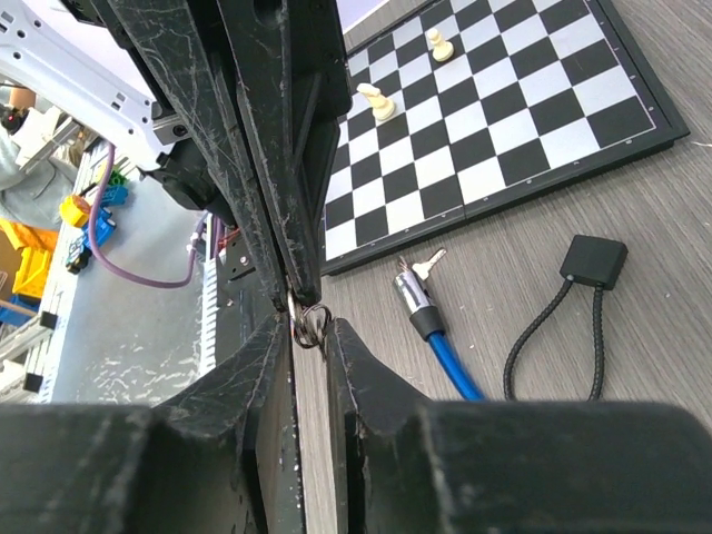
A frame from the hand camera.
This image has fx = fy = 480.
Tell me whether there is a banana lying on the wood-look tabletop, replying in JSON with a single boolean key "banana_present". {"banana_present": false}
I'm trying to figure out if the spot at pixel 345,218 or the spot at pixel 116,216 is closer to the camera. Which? It looks like the spot at pixel 345,218 is nearer.
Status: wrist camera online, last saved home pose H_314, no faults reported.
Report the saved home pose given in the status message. H_314
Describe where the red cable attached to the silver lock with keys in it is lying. The cable attached to the silver lock is blue, not red, and it lies on the wood-look tabletop.
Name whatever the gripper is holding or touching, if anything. a small metal ring
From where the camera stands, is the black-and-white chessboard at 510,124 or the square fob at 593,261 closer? The square fob.
